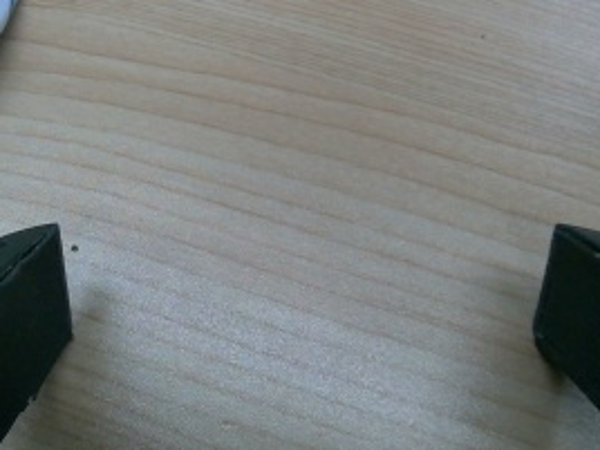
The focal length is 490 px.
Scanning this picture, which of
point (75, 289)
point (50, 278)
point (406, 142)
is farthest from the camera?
point (406, 142)

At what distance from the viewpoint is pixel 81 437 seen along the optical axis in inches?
3.30

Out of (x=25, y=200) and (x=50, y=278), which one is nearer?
(x=50, y=278)

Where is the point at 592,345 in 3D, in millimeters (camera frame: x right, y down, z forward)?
(42, 18, 75)

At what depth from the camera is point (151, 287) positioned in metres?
0.10

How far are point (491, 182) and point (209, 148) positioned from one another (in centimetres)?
6.5

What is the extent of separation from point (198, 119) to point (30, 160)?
40mm

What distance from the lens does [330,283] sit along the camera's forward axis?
3.93 inches

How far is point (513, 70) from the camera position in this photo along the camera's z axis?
129mm

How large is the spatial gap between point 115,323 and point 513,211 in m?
0.09

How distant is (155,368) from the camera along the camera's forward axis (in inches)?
3.53

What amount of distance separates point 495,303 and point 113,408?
0.250 ft

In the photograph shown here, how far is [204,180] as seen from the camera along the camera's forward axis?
10.9 centimetres

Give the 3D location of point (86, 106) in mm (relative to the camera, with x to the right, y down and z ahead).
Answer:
(-53, -29, 115)

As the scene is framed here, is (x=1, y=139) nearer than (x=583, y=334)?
No

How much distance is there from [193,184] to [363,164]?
3.9 centimetres

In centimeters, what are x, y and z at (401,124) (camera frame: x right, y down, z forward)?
(2.4, -2.4, 11.9)

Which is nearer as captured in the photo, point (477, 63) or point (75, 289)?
point (75, 289)

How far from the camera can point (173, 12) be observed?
0.13 meters

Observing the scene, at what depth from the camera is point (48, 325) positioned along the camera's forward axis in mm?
74

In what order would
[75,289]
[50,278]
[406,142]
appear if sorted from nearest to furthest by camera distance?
[50,278] → [75,289] → [406,142]

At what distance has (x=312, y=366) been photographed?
0.303 feet

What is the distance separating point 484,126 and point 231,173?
6.2 centimetres
